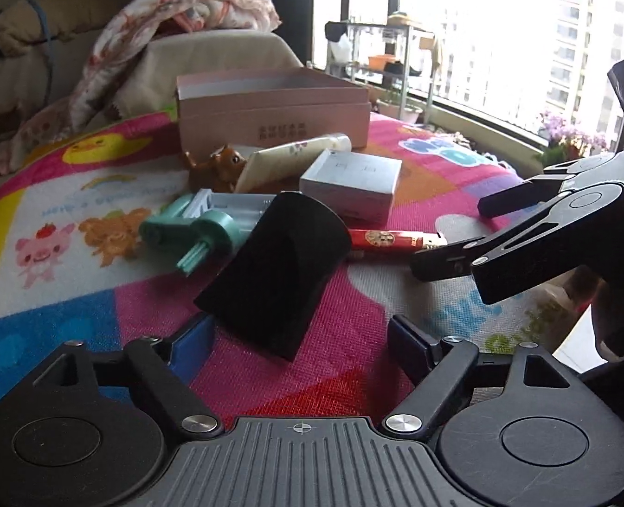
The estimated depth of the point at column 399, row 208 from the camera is 26 centimetres.
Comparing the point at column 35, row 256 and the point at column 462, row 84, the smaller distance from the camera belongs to the point at column 35, row 256.
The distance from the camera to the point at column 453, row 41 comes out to 209 centimetres.
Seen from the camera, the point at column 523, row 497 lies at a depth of 4 centimetres.
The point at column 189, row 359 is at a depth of 11 centimetres.
